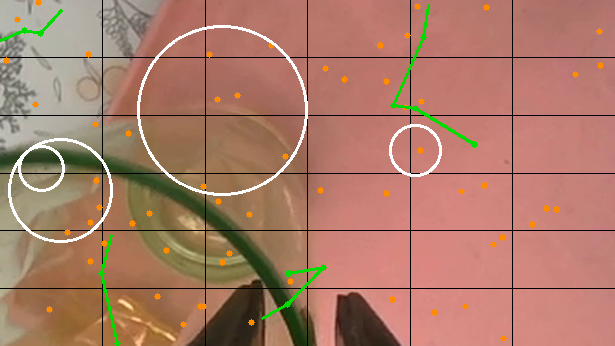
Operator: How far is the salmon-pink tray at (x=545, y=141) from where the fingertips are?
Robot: Roughly 12.9 cm.
